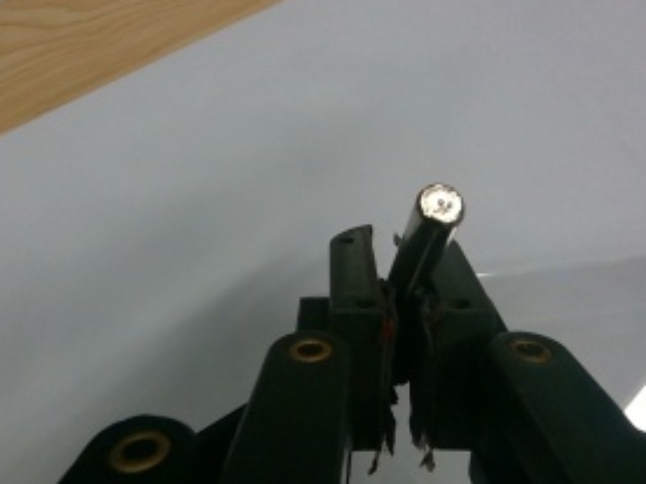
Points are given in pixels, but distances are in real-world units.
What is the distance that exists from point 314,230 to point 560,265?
0.252 feet

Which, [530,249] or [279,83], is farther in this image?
[279,83]

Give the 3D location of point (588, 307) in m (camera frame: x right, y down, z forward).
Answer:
(0.080, 0.020, 0.148)

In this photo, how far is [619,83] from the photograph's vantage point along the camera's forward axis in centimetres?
19.4

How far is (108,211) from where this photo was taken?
0.151 meters

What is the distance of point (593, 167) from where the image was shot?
173 mm

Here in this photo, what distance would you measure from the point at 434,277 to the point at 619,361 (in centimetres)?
8.8

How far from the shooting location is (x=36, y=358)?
13.0cm

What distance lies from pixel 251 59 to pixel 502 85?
0.093 meters

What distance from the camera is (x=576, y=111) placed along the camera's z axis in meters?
0.186

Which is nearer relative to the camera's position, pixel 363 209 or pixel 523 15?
pixel 363 209

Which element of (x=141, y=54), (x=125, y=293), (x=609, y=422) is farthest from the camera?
(x=141, y=54)

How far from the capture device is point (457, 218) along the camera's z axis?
0.076 m

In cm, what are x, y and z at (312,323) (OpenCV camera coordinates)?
(-0.2, 1.4, 8.9)

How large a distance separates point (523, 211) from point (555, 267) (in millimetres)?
21

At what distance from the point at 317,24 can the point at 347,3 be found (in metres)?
0.018

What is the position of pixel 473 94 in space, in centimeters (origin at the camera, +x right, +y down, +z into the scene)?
(5.5, -5.4, 18.5)

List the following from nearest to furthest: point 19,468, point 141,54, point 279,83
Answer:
point 19,468, point 279,83, point 141,54

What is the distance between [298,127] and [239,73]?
0.031m

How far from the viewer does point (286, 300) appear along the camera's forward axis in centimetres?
14.2

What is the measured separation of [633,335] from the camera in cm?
14.5

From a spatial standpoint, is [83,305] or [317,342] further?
[83,305]

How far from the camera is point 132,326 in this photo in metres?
0.136
